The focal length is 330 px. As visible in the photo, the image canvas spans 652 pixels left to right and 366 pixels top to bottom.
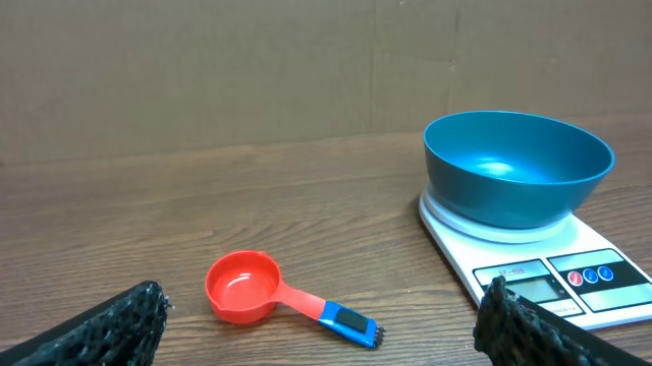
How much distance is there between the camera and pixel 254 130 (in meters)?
0.596

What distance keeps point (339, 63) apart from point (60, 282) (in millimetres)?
478

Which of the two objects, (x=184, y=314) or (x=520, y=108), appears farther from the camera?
(x=520, y=108)

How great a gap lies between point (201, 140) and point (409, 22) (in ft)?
1.346

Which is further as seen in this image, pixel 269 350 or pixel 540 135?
pixel 540 135

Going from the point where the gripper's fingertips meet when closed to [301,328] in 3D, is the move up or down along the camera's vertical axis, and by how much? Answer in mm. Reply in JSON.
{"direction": "down", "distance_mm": 87}

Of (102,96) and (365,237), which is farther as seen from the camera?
(102,96)

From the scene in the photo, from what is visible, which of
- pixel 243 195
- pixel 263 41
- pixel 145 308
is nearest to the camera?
pixel 145 308

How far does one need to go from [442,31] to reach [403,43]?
69mm

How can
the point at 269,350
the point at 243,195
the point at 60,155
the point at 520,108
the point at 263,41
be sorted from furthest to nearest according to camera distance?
the point at 520,108 → the point at 60,155 → the point at 263,41 → the point at 243,195 → the point at 269,350

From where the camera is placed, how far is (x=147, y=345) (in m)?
0.087

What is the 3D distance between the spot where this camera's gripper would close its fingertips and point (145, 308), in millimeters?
48

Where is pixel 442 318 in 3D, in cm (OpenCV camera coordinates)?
(9.6, 11.3, 27.6)

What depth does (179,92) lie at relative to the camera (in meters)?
0.548

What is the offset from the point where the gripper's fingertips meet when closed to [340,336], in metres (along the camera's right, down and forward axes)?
(0.012, 0.089, 0.171)

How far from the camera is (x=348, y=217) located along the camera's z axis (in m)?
0.401

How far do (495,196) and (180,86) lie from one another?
19.60 inches

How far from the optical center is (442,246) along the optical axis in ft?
1.080

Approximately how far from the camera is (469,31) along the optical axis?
0.561m

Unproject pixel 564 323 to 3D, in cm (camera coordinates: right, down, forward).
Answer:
(5.0, 3.0, 6.9)

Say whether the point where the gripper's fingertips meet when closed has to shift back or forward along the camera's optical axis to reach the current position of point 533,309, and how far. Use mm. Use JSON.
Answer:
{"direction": "back", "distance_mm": 20}

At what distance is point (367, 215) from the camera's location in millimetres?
404

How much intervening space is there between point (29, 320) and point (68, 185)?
0.274 meters

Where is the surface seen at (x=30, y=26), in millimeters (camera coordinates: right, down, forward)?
(-431, -228, 476)

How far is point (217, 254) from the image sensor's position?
1.162ft

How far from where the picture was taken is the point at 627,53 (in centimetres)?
61.5

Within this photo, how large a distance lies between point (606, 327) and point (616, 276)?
5.0 cm
